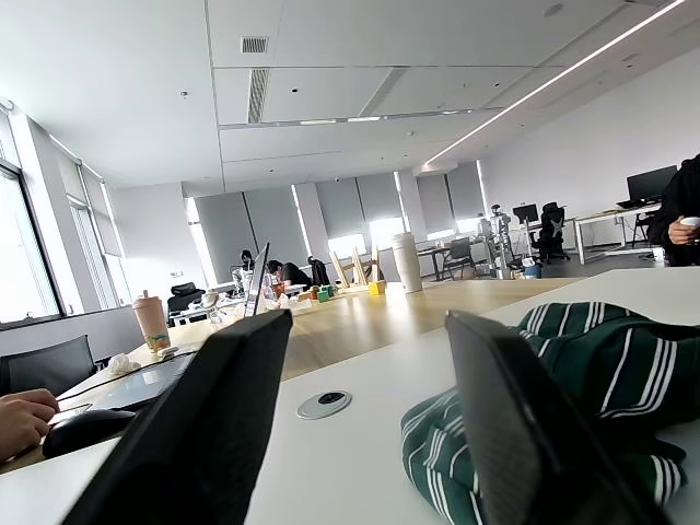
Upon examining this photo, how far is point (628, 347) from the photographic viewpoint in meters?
0.186

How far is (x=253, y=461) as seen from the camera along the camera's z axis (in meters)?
0.074

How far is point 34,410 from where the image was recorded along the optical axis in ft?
1.495

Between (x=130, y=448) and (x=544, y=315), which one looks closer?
(x=130, y=448)

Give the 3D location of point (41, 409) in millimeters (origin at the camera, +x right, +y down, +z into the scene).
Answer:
(-451, 178, 466)

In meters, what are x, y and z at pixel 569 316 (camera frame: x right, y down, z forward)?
(0.145, 0.022, 0.228)

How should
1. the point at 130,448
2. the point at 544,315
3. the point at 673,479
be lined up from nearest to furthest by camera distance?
the point at 130,448
the point at 673,479
the point at 544,315

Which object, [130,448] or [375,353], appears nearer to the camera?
[130,448]

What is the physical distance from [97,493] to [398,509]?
17.9 centimetres

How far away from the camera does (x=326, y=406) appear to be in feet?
1.061

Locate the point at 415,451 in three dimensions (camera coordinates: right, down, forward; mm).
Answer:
(35, 102, 202)

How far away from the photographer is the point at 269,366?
0.084 m

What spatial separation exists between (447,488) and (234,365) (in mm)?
150

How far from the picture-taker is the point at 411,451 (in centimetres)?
20.5

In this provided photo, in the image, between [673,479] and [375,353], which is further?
[375,353]

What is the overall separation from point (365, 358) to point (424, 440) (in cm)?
22.8

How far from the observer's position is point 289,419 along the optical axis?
316 mm

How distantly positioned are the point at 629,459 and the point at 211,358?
0.686ft

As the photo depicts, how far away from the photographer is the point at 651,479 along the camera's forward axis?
0.153m

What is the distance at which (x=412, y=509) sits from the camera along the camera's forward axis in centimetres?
18.2

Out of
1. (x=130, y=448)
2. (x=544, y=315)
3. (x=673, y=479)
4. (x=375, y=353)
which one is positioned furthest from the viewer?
(x=375, y=353)

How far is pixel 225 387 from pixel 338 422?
246 millimetres
